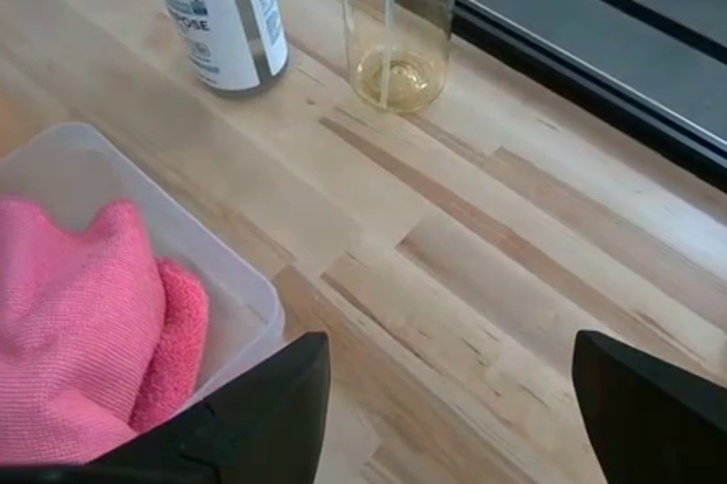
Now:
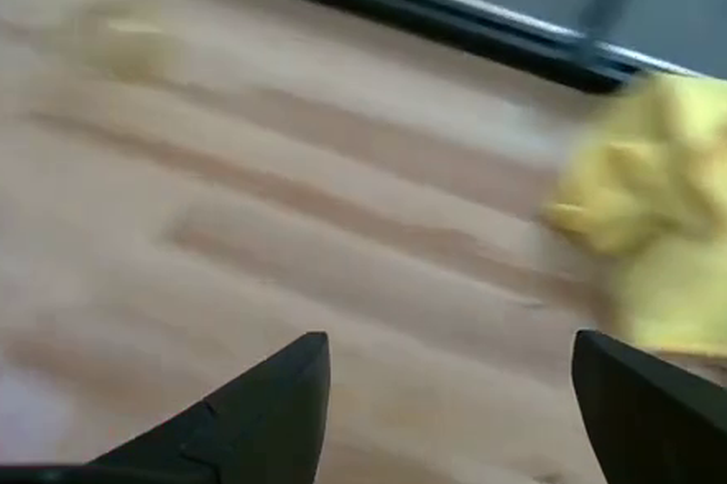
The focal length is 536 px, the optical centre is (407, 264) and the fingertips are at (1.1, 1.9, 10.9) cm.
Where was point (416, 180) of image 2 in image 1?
[623, 263]
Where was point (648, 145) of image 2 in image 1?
out of view
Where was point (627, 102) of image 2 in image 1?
out of view
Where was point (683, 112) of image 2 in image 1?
out of view
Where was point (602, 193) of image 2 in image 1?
out of view
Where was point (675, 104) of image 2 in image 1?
out of view
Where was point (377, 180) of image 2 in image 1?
[587, 252]
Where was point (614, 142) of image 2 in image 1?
out of view
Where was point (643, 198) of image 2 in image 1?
out of view
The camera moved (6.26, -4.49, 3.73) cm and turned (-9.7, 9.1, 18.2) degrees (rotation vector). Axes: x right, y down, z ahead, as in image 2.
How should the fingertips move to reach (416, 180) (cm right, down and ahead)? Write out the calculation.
In image 1: (623, 263)
Lens distortion: small
Corrected for the turn = (623, 263) rotated by (9.7, -9.1, -18.2) degrees = (510, 122)
Disparity in x = 510 − 416 = 94 px
Pixels from centre = 510 − 407 = 103 px
Depth = (focal length × move right − pixels from centre × move ahead) ÷ disparity = (536 × 6.26 − 103 × 3.73) ÷ 94 = (3355.36 − 384.19) ÷ 94 = 2971.17 ÷ 94 = 31.6 cm
Right of the camera = (x − centre x) × depth ÷ focal length = (416 − 407) × 31.6 ÷ 536 = 0.5 cm
Down from the camera = (y − centre y) × depth ÷ focal length = (180 − 264) × 31.6 ÷ 536 = -5.0 cm
Offset = (right, down, depth) − fingertips = (0.5, -5.0, 31.6) − (1.1, 1.9, 10.9) = (-0.6, -6.9, 20.7) cm
Between the fingers? no
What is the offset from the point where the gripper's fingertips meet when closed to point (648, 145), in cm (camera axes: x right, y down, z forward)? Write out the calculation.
In image 1: out of view, so can't triangulate
Depth by eye ≈ 29.1 cm
Right of the camera = (x − centre x) × depth ÷ focal length = (648 − 407) × 29.1 ÷ 536 = 13.1 cm
Down from the camera = (y − centre y) × depth ÷ focal length = (145 − 264) × 29.1 ÷ 536 = -6.5 cm
Offset = (right, down, depth) − fingertips = (13.1, -6.5, 29.1) − (1.1, 1.9, 10.9) = (12.0, -8.4, 18.2) cm
Between the fingers? no
